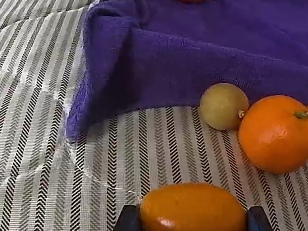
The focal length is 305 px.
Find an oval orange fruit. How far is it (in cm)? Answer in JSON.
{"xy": [193, 221], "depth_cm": 10.6}
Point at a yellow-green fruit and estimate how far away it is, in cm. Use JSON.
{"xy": [224, 106], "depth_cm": 16.0}
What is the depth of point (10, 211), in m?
0.112
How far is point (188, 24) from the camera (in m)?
0.233
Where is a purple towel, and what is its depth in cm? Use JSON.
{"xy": [247, 41], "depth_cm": 23.9}
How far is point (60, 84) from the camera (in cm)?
16.5
